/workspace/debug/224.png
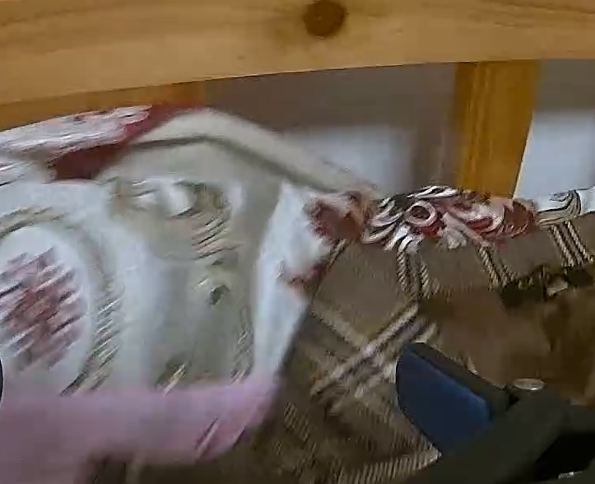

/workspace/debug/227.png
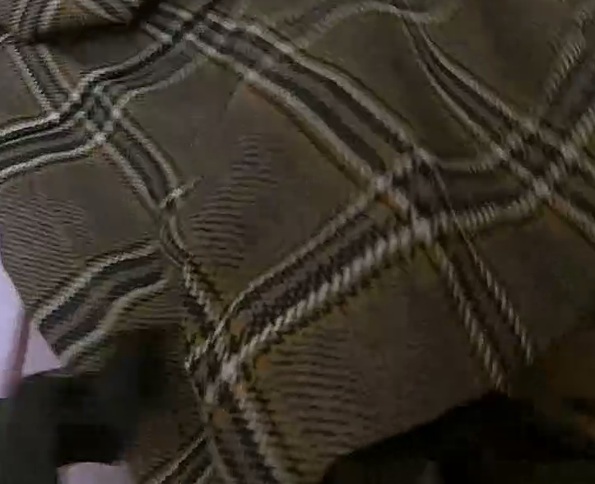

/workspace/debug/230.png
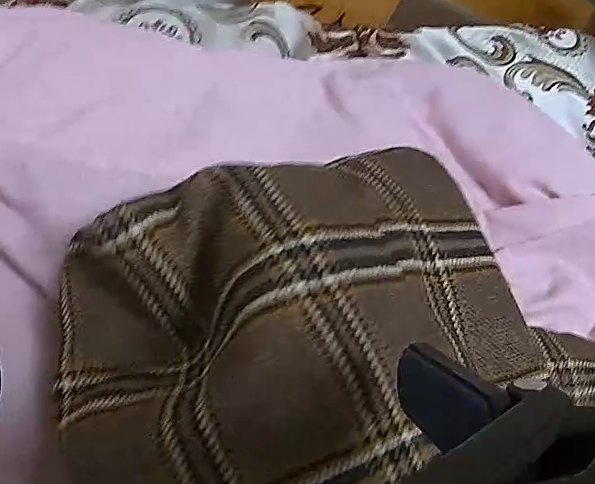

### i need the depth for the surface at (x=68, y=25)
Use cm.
Somewhere near 34.6 cm.

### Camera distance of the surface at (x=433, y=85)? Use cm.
Depth: 43.0 cm.

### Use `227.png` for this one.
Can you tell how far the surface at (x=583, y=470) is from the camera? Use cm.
Maybe 7.2 cm.

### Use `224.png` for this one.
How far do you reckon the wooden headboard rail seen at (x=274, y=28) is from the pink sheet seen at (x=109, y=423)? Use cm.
18.3 cm or so.

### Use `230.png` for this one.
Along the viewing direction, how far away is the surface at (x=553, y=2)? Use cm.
The surface at (x=553, y=2) sits about 57.5 cm away.

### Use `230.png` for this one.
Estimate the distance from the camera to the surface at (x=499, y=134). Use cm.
It's roughly 41.0 cm from the lens.

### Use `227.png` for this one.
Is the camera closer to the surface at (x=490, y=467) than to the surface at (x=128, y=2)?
yep

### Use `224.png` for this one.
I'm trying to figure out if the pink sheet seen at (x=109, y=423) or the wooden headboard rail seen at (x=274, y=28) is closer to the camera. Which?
The pink sheet is closer.

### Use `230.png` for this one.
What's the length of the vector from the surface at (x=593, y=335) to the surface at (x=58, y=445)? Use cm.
Best guess: 31.4 cm.

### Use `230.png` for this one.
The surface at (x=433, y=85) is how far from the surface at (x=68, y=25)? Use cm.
Around 25.3 cm.

